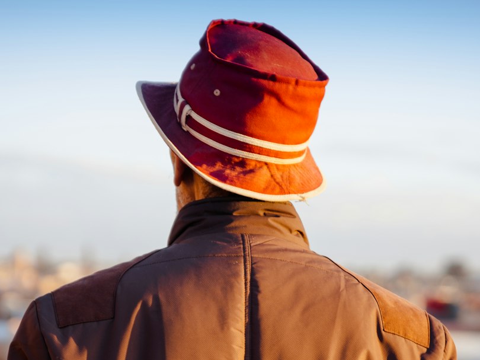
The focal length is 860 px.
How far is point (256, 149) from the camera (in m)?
1.037
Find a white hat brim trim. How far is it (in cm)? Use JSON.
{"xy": [221, 183], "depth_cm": 103.0}
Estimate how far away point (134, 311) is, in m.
1.006
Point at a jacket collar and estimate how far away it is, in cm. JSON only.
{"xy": [238, 219], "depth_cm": 104.7}
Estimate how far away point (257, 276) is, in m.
1.011
